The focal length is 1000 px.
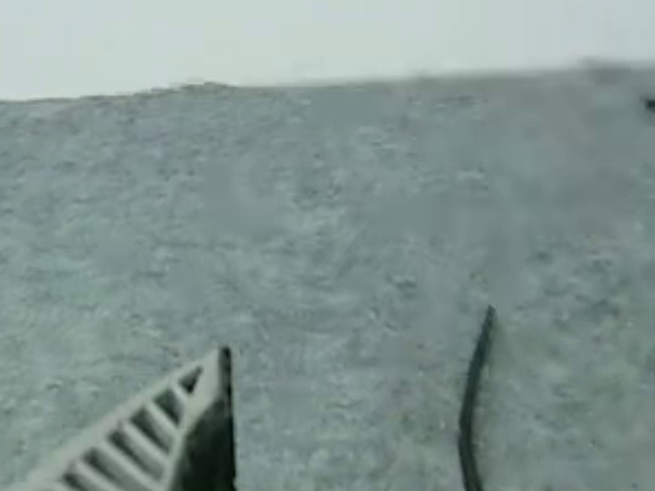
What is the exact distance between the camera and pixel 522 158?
40.5 centimetres

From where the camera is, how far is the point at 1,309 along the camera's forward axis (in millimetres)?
364

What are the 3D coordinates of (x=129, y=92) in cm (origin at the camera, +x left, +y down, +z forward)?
(9.6, -7.4, 48.5)

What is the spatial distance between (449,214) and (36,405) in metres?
0.16

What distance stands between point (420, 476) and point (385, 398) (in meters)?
0.03

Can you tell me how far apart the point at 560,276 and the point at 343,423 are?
0.313 ft

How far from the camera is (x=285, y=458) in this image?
294mm

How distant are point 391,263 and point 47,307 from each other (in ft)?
0.41

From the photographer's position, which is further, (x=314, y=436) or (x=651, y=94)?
(x=651, y=94)

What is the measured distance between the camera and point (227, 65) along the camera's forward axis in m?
0.47

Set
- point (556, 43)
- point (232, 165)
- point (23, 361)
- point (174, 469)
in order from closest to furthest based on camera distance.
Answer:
point (174, 469) → point (23, 361) → point (232, 165) → point (556, 43)

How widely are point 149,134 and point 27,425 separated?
175 millimetres

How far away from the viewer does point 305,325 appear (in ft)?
1.11

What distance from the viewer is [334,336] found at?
1.092 feet

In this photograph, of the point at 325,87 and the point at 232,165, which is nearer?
the point at 232,165

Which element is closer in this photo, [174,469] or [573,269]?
[174,469]

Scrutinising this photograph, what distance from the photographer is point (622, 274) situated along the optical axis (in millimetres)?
340

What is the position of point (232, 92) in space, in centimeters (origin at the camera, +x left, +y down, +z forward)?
(4.6, -7.3, 47.8)

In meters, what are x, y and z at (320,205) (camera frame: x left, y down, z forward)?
(0.003, -0.016, 0.395)

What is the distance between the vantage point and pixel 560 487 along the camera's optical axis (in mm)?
273

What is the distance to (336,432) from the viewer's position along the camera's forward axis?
29.9 centimetres

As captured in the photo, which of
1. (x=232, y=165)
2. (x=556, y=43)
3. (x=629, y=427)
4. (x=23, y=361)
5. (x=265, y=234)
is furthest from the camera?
(x=556, y=43)

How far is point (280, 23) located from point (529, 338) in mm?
212
